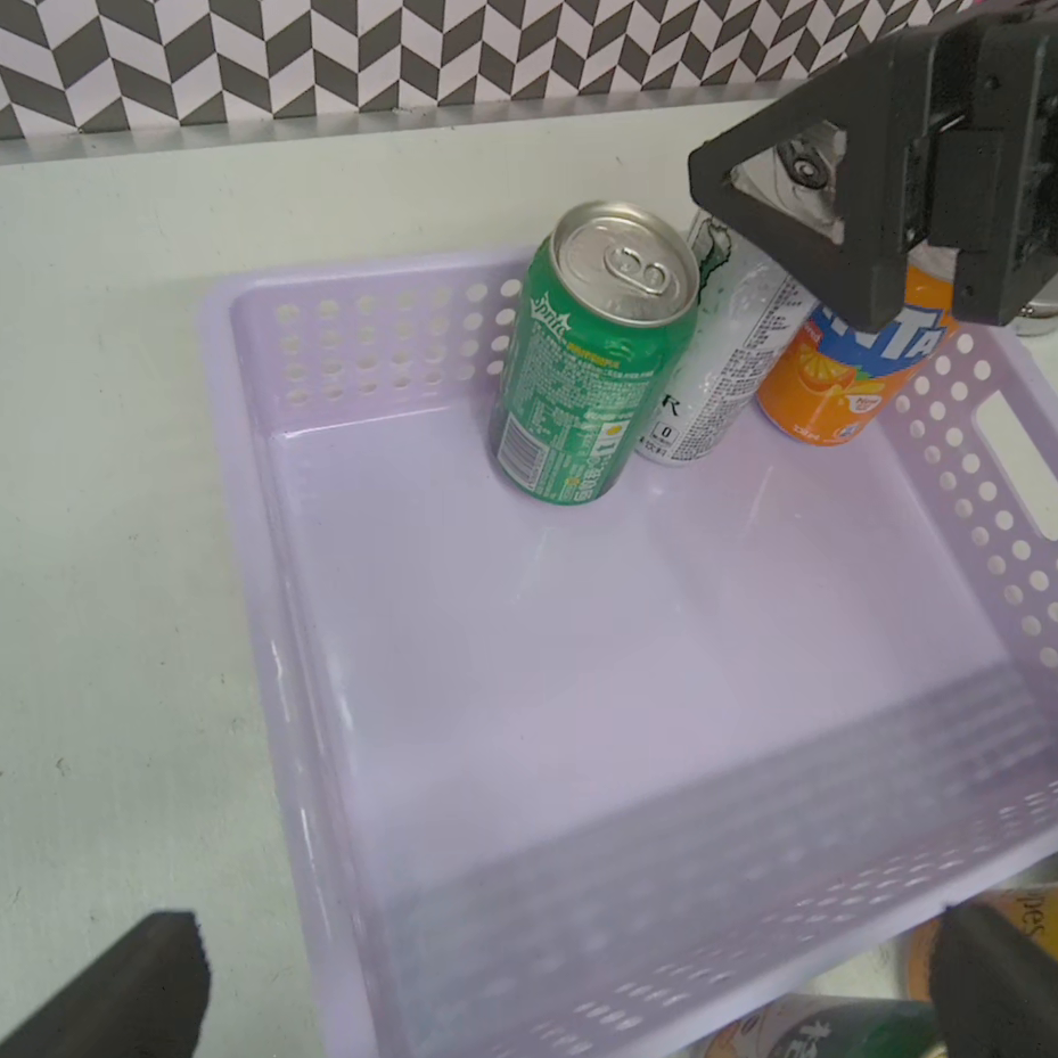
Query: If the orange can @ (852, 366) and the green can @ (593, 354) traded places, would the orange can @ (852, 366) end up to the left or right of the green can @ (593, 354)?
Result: Left.
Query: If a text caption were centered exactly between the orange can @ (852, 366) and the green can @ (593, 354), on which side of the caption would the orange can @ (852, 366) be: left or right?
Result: Right.
